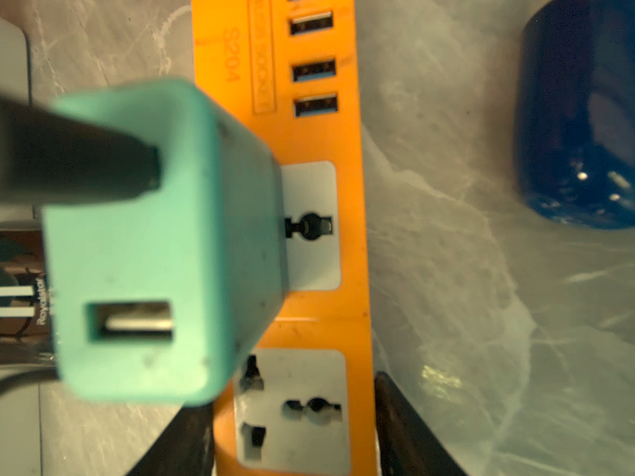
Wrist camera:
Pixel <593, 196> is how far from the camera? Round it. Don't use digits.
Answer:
Three inches.
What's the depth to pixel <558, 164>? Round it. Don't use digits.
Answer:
Three inches.
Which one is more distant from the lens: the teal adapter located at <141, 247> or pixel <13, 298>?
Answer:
Pixel <13, 298>.
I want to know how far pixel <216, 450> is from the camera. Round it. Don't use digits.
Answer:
Three inches.
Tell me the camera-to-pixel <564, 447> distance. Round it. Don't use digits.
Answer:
Four inches.
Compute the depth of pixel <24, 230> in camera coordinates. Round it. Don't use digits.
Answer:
Four inches.
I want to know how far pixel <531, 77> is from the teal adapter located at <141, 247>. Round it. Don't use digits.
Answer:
Four inches.
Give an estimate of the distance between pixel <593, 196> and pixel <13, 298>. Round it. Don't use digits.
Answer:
Seven inches.
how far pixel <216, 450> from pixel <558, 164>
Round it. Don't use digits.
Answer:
Five inches.
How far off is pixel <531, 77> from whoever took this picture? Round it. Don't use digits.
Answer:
Three inches.
